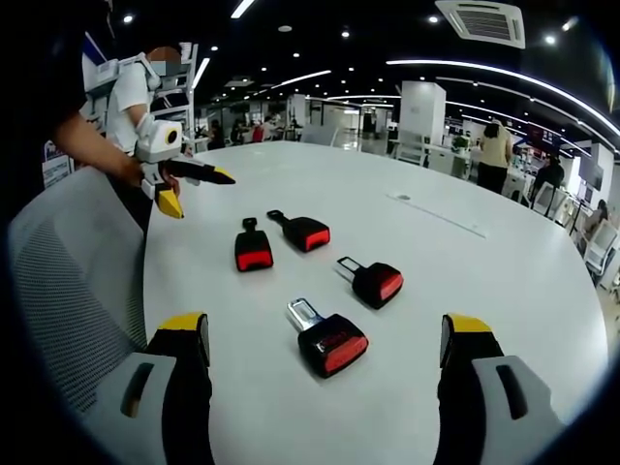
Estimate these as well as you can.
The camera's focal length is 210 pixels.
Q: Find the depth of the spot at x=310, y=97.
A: 235.6 in.
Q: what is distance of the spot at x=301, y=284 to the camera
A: 10.0 in.
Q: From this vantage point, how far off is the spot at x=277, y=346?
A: 6.9 in.
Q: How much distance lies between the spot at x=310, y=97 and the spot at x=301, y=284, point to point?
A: 290.1 in.
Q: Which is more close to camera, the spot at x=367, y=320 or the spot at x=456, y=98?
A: The spot at x=367, y=320.
